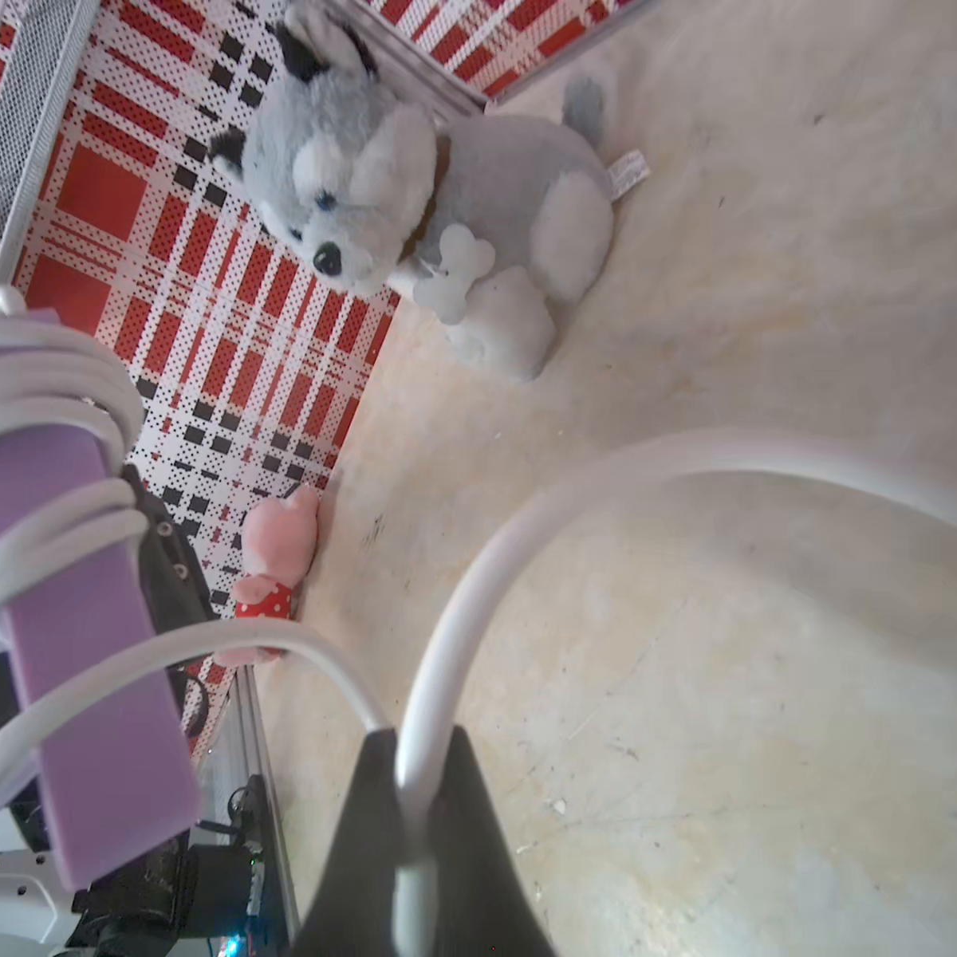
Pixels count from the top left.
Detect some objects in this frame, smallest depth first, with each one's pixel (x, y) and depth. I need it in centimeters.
1. gray husky plush toy: [480, 222], 31.8 cm
2. pink plush toy: [279, 536], 61.3 cm

